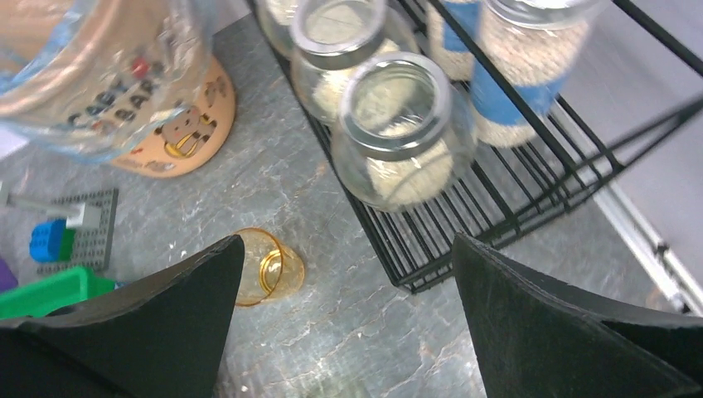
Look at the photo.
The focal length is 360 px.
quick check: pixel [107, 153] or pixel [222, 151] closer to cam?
Pixel [107, 153]

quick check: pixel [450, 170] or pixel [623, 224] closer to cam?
Pixel [450, 170]

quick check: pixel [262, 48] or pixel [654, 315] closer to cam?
Pixel [654, 315]

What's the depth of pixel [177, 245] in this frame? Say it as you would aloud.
Five hundred sixteen millimetres

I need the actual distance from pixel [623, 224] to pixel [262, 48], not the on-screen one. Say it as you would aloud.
Five hundred fifty-two millimetres

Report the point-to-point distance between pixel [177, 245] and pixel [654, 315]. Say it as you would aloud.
Five hundred forty-five millimetres

